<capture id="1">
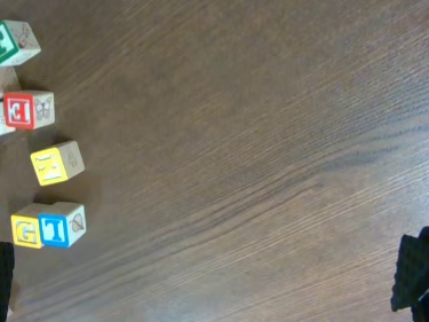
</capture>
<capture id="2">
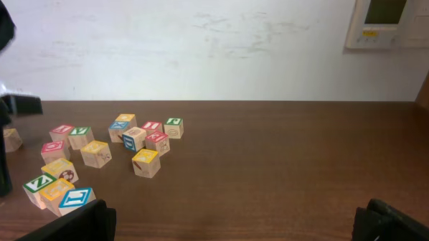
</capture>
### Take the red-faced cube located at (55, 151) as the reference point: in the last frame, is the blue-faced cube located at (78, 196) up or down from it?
Down.

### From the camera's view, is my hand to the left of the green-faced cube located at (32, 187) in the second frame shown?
No.

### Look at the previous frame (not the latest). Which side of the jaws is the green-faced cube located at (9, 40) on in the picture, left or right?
Left.

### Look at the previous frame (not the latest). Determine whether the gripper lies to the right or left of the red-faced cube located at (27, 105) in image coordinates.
Right.

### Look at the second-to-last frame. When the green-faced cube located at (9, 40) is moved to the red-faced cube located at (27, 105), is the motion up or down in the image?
Down.

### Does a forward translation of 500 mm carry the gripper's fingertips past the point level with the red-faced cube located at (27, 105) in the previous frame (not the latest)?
Yes.

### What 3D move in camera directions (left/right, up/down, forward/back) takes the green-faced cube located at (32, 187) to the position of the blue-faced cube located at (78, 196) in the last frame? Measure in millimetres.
Right 68 mm, then down 8 mm, then back 13 mm.

